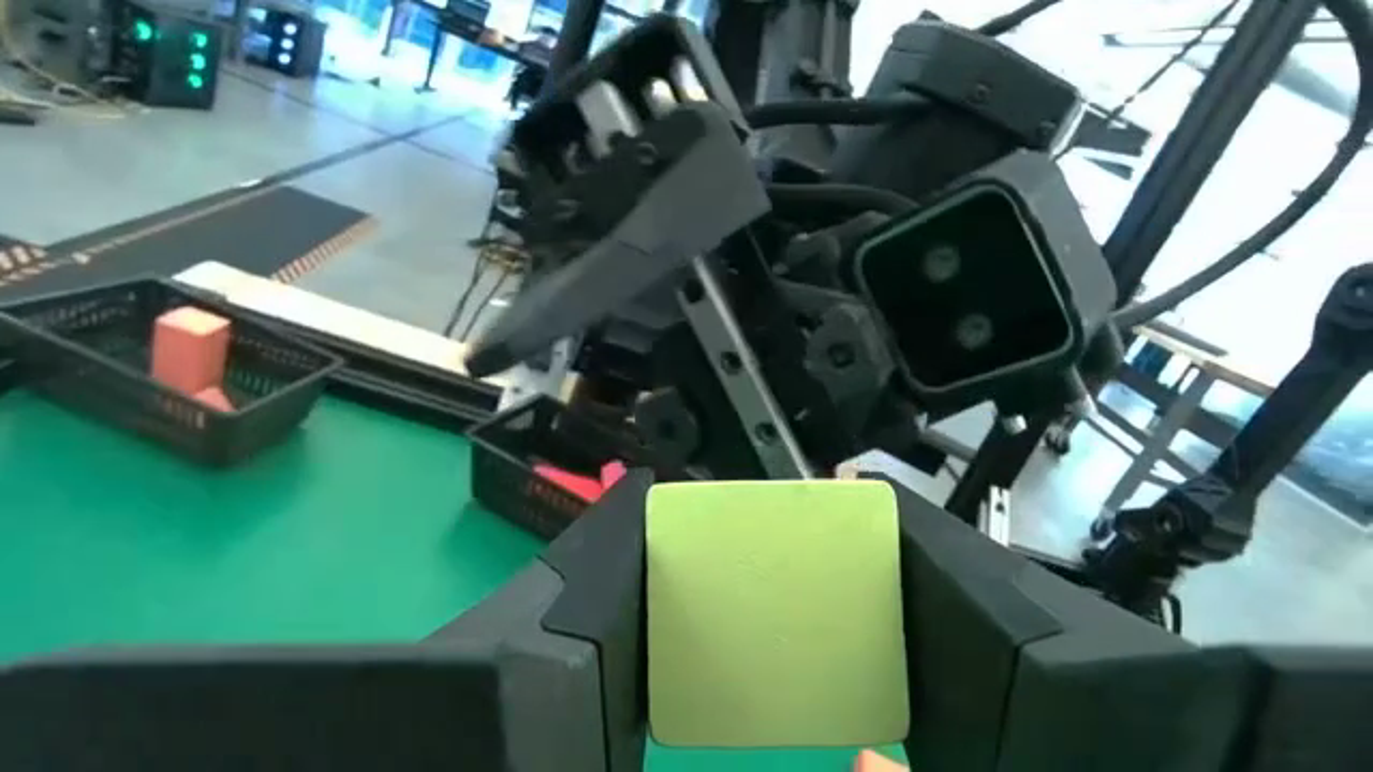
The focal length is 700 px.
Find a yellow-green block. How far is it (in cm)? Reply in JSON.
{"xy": [775, 554], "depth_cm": 8.5}
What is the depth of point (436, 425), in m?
0.556
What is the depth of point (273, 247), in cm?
267.5
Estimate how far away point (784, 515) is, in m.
0.086
